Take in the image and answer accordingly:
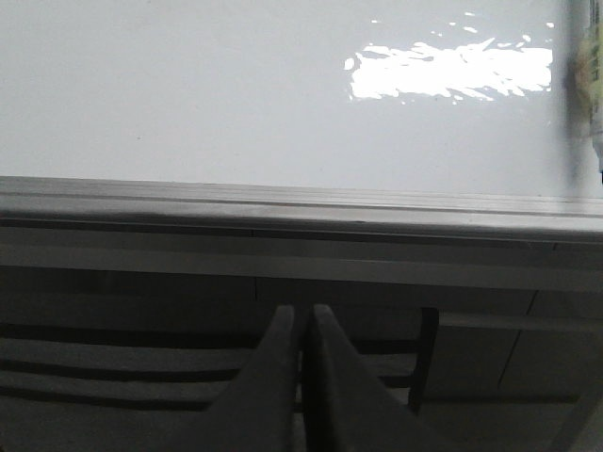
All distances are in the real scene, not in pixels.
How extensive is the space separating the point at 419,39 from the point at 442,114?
4.4cm

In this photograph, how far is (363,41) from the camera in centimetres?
25.4

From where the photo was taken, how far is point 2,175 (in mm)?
251

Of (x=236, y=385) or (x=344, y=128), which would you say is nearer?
(x=236, y=385)

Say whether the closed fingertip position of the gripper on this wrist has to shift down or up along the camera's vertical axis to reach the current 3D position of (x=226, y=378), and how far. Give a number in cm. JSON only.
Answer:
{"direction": "down", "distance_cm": 11.1}

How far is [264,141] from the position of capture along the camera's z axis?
0.813 ft

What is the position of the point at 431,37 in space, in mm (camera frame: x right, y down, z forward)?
(70, -92, 253)

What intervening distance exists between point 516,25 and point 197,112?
0.178m

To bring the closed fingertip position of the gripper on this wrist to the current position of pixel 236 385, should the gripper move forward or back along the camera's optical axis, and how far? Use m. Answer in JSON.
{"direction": "back", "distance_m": 0.039}

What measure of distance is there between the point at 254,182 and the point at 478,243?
119 mm

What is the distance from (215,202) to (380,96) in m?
0.104

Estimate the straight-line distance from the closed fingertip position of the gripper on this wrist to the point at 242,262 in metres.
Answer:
0.151

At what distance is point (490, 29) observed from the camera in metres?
0.252

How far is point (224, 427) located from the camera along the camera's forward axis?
0.065 metres

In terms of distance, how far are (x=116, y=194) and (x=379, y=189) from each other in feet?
0.449

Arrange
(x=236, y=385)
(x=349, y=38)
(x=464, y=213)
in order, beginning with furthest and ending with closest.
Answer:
(x=349, y=38), (x=464, y=213), (x=236, y=385)

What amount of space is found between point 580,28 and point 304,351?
9.65 inches

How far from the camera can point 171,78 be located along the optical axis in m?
0.256

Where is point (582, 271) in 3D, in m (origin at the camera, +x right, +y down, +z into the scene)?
(0.151, 0.035, 0.252)

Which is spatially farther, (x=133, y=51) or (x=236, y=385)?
(x=133, y=51)

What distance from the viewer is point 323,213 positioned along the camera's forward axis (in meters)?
0.235

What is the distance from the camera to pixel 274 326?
9.9 cm

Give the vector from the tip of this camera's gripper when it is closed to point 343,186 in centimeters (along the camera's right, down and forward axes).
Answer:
(2.2, -4.4, 12.6)

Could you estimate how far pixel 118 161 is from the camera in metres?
0.249

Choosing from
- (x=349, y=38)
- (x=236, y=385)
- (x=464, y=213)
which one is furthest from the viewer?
(x=349, y=38)

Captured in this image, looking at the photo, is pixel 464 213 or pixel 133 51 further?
pixel 133 51

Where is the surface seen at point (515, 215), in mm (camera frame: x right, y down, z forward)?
(107, 4, 233)
